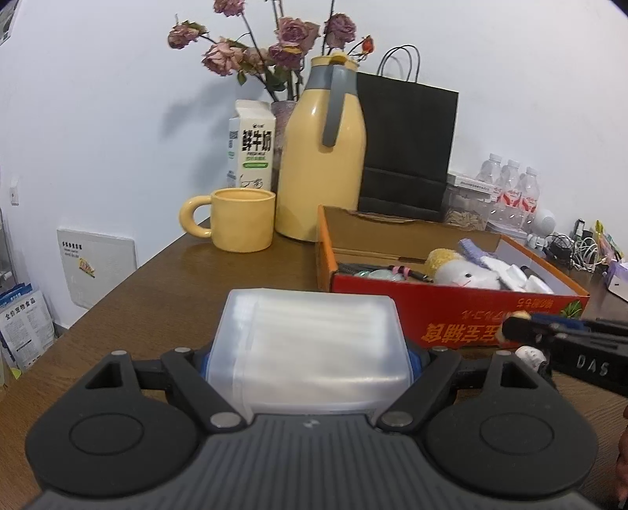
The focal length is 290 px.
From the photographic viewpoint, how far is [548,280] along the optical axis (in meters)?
0.310

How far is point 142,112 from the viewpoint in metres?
0.638

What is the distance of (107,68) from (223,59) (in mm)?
574

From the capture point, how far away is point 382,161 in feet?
1.824

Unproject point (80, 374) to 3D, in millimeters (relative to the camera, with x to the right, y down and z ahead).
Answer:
(-176, 86, 158)

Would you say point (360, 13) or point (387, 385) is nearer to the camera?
point (387, 385)

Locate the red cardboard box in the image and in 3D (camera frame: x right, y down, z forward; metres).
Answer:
(451, 310), at (0.115, 0.040, 0.220)

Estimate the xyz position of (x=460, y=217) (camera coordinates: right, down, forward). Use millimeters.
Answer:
(312, -95, 559)

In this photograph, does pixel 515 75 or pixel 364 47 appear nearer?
pixel 364 47

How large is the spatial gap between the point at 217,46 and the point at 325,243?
0.404 m

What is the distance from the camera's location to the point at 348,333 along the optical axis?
0.118m

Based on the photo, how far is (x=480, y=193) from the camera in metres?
0.516

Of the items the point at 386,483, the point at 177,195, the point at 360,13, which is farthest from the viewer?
the point at 177,195

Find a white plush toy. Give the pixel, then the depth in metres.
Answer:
[467,275], 0.270 metres

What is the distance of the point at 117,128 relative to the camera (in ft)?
2.152

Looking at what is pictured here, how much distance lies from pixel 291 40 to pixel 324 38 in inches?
2.69

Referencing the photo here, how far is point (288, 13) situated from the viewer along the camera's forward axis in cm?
52.1

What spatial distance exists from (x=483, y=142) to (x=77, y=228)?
1.295 m

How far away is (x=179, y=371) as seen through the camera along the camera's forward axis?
0.262ft
